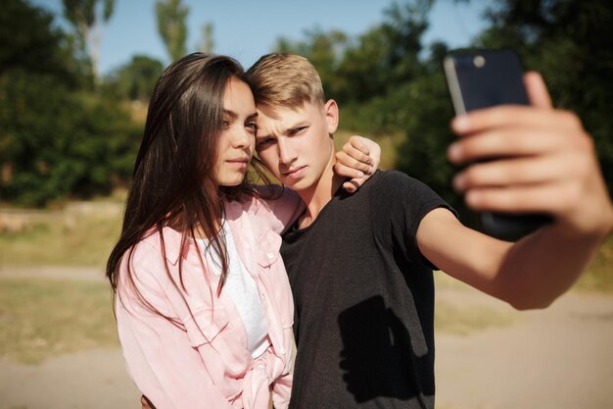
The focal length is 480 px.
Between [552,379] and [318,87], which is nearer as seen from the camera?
[318,87]

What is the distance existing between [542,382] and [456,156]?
16.3 feet

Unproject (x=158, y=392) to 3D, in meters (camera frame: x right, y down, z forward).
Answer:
(-0.47, 0.59, 1.51)

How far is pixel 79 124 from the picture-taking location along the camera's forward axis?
1689 cm

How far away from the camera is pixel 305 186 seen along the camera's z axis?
2027 millimetres

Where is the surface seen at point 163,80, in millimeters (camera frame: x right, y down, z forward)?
(-545, -469, 1829)

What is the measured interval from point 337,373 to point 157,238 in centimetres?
78

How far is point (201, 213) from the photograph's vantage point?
184cm

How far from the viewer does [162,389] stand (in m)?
1.51

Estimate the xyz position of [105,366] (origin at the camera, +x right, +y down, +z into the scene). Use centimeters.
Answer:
(-222, 179, 532)

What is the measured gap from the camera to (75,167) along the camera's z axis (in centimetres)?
1625

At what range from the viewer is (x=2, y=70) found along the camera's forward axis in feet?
77.0

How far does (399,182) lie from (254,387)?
851 millimetres

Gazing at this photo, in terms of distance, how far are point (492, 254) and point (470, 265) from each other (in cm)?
8

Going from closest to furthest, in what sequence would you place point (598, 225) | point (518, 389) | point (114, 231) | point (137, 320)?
point (598, 225)
point (137, 320)
point (518, 389)
point (114, 231)

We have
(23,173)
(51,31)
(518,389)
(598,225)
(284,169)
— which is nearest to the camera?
(598,225)

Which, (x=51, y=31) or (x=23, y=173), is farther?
(x=51, y=31)

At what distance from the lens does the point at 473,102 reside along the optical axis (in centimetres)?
83

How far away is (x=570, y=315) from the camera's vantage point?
22.0 ft

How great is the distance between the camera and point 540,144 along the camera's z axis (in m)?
0.73

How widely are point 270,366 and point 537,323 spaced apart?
229 inches

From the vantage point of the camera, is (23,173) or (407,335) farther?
(23,173)

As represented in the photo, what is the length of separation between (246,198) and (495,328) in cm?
527
